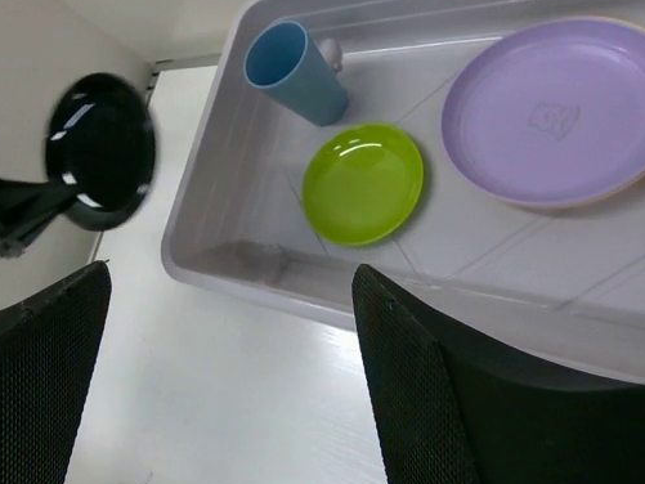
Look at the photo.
> Along whichever side is longest, how long is the blue cup?
Around 14.0 cm long.
> Estimate the camera's range to the plastic bin.
I'd estimate 45.3 cm.
> Set the gripper width for the blue cup: how wide is it?
Roughly 7.8 cm.
> Can you tell how far the lilac plate near column 545, row 119 is from the camera?
49.0 cm or so.
> From the camera, how far is the green plate near column 364, row 174?
59.9 cm or so.
> what is distance of the blue cup to the camera
The blue cup sits about 60.9 cm away.
